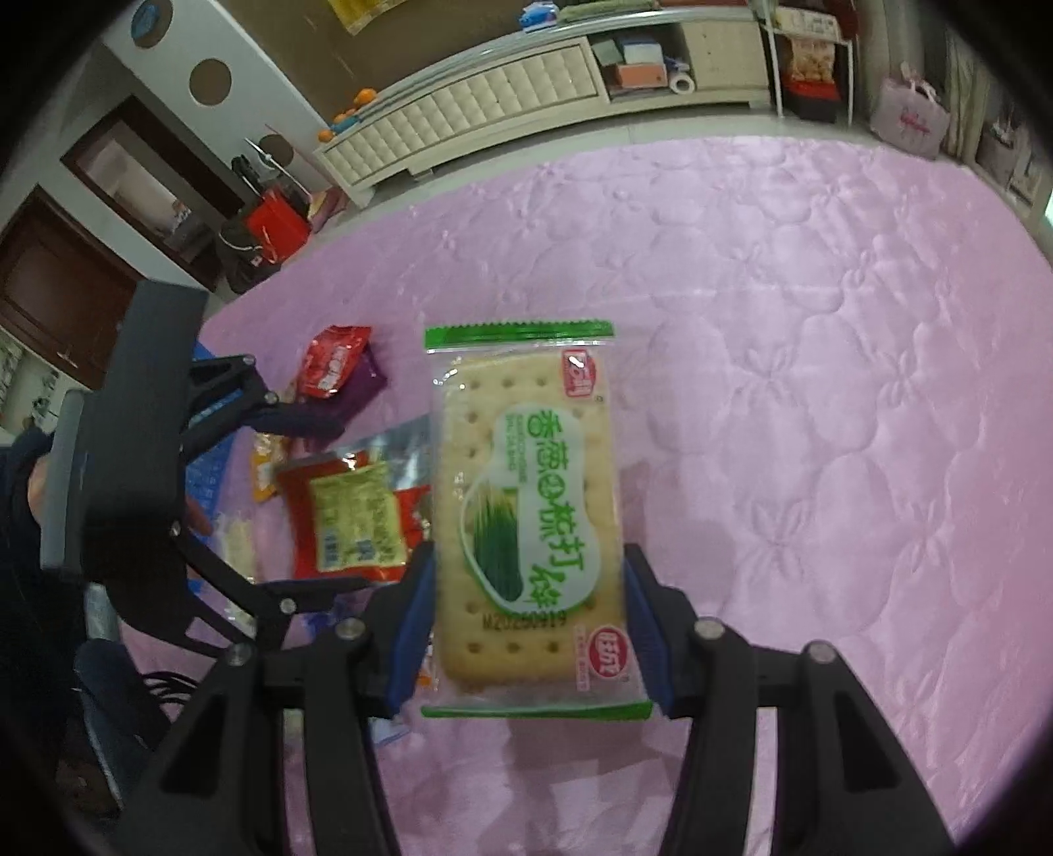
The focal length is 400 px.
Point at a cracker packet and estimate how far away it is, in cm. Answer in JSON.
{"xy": [532, 637], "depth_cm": 9.5}
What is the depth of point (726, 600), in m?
0.132
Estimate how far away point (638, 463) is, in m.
0.167
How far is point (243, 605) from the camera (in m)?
0.121
